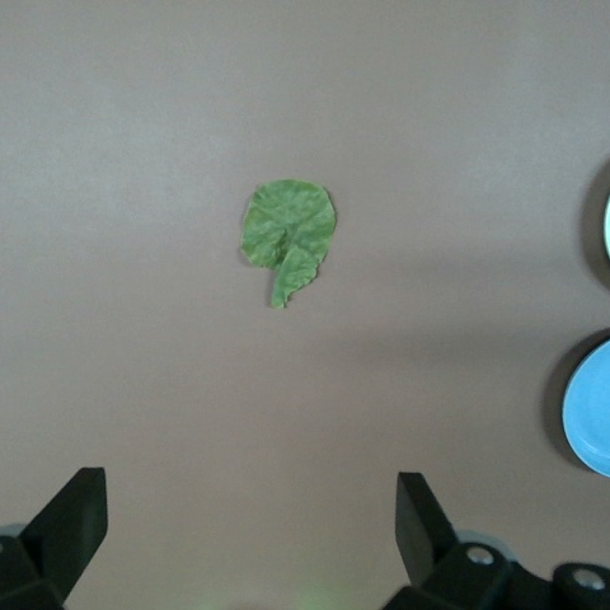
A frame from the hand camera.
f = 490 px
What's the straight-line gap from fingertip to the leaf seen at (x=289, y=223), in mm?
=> Around 436 millimeters.
